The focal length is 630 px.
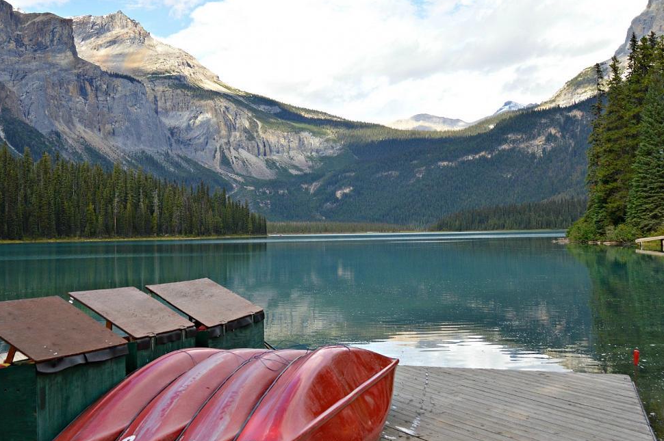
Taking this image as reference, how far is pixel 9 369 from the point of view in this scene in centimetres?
632

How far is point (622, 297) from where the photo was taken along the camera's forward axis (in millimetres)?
30622

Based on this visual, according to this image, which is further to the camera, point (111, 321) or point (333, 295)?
point (333, 295)

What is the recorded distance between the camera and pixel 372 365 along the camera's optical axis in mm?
8933

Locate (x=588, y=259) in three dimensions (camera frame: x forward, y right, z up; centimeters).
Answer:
(5495, 2124, -324)

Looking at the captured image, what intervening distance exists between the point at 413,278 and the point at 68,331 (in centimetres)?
3944

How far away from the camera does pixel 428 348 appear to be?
20153mm

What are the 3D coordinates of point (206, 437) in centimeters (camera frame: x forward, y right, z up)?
(658, -132, -227)

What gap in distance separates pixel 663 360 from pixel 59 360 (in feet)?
52.9

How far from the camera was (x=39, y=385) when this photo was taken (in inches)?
250

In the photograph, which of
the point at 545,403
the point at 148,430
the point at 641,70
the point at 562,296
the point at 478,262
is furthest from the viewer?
the point at 641,70

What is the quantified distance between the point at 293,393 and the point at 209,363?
58.4 inches

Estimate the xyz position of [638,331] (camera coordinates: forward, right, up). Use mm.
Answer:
(22337, 10235, -3721)

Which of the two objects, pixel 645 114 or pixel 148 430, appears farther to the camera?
pixel 645 114

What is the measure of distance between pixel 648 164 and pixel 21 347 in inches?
2572

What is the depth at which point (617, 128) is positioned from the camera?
7229 cm

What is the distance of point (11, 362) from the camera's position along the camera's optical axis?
7.05 m

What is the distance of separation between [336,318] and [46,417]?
21412mm

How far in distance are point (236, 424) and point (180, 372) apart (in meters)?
1.56

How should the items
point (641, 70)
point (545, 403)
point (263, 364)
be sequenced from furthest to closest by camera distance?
point (641, 70) → point (545, 403) → point (263, 364)

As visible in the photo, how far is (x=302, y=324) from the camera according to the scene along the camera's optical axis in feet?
86.5

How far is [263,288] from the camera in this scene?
41007 millimetres

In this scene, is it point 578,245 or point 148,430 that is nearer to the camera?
point 148,430
